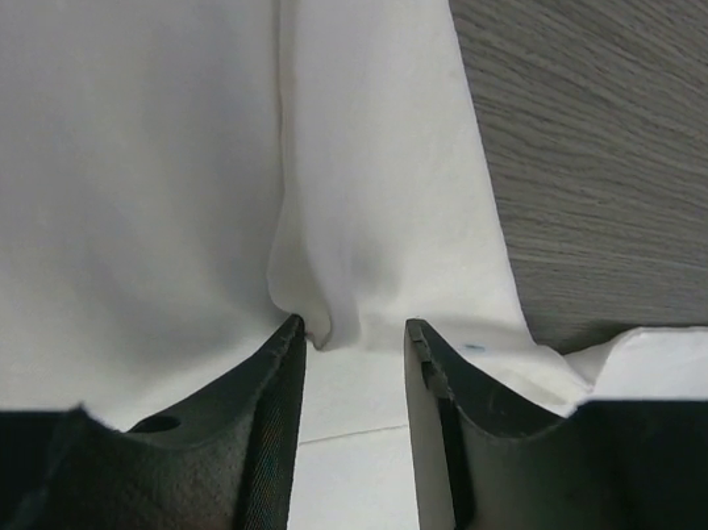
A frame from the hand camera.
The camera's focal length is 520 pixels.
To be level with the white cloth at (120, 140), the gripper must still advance 10 mm.
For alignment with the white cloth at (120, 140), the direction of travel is left.
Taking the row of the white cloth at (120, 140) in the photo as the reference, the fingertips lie below it.
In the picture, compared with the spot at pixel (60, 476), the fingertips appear higher.
